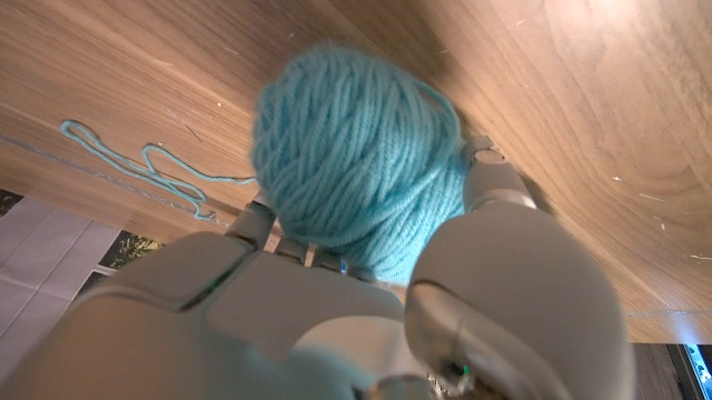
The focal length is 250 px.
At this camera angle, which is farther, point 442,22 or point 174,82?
point 174,82

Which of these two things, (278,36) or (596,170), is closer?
(278,36)

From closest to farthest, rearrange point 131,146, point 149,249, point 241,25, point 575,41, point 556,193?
point 575,41
point 241,25
point 556,193
point 131,146
point 149,249

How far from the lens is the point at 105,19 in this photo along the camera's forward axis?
0.527 feet

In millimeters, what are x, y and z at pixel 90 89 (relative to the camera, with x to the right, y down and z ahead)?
(-233, -95, 213)

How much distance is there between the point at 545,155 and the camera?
0.187m

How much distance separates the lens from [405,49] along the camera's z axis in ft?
0.473

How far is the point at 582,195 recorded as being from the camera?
214 millimetres

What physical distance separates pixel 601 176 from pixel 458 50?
156 millimetres

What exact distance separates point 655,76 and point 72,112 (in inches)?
17.90

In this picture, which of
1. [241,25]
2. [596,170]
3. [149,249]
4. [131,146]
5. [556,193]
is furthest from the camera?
[149,249]

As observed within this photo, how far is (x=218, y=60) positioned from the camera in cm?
17.0

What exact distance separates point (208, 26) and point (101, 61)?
0.354 ft

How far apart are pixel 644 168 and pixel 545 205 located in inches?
2.62

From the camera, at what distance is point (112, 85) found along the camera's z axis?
205 mm

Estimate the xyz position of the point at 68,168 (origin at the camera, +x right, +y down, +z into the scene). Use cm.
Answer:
(-40.0, -5.1, 33.8)

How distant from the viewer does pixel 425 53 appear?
0.144 meters

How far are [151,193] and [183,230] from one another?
0.404ft

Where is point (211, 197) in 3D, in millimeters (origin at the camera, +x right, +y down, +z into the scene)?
(-201, -14, 333)

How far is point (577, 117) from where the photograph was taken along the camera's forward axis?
15.9 cm

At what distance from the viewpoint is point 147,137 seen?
0.253 meters

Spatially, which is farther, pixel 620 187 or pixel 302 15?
pixel 620 187

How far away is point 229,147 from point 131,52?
0.088 metres
